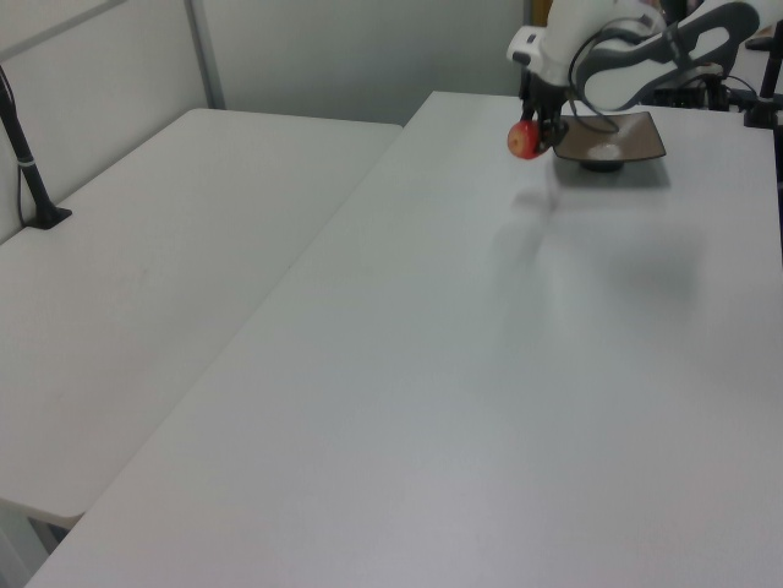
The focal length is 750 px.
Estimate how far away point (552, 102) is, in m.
1.257
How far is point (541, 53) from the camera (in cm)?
118.9
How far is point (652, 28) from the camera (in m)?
1.089
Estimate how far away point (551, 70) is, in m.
1.192
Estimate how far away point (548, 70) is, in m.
1.196
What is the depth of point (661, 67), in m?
1.020
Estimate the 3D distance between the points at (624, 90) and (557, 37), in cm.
15.2
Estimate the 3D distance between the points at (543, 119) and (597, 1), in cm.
26.6
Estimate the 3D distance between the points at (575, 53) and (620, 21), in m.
0.084
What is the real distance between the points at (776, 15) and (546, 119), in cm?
42.2
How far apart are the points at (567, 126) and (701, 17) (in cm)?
34.0
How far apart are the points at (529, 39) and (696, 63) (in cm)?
30.2
